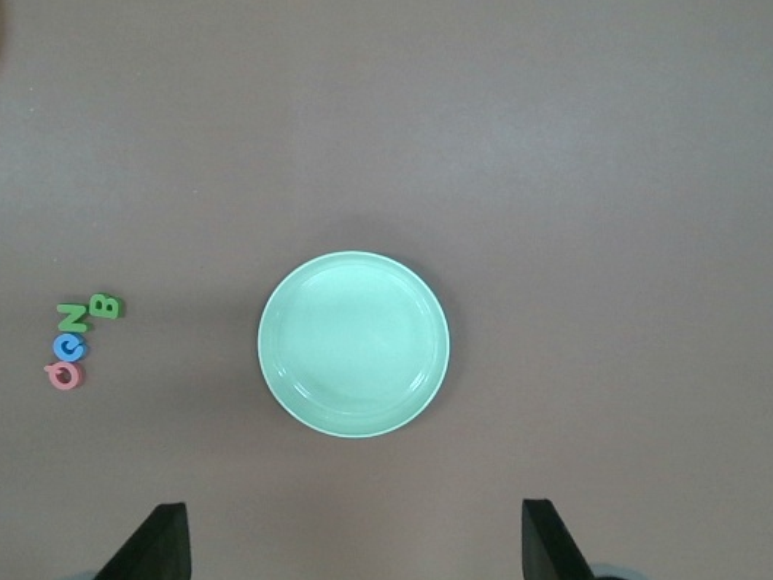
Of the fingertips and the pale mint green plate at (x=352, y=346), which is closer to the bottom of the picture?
the fingertips

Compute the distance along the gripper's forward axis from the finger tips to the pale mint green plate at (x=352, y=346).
approx. 0.441 m

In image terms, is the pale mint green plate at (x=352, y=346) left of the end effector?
yes

